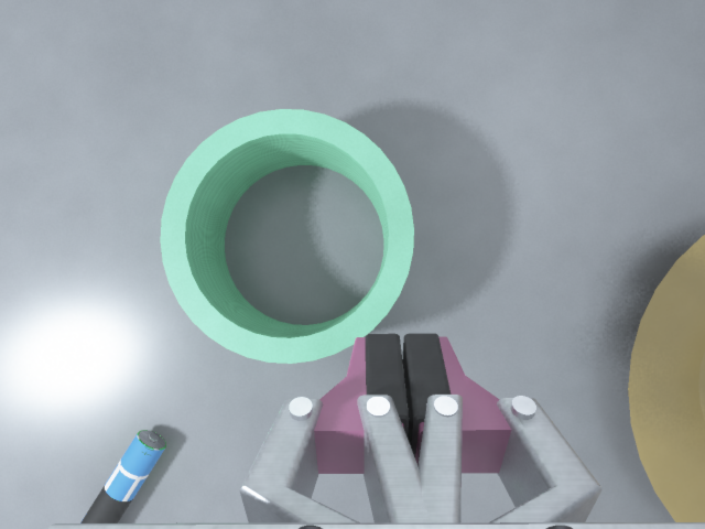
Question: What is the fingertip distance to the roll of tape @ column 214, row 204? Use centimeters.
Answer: ~11.8 centimeters

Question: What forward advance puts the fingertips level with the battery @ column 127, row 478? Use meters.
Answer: ~0.033 meters

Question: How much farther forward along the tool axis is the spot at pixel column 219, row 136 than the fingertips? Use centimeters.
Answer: ~8.9 centimeters

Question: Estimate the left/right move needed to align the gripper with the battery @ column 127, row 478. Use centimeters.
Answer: left: 11.2 centimeters

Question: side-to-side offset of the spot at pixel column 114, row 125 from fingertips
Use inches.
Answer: left: 5.0 inches

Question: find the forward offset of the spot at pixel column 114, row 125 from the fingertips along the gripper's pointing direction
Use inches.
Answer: ~5.6 inches

